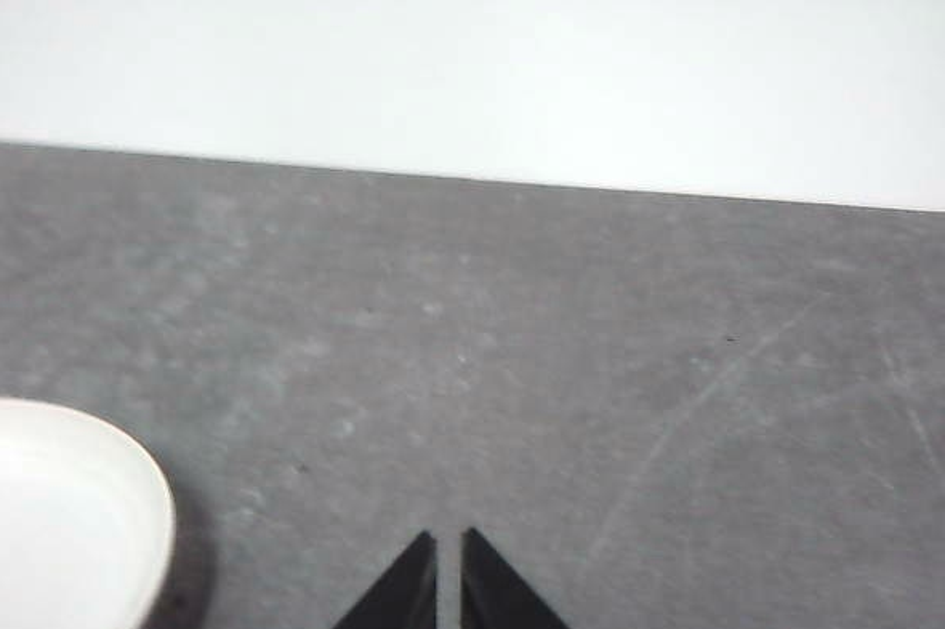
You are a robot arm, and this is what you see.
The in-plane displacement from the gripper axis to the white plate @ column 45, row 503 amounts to 16.4 centimetres to the left and 8.2 centimetres down.
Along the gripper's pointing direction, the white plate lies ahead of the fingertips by 15.5 centimetres.
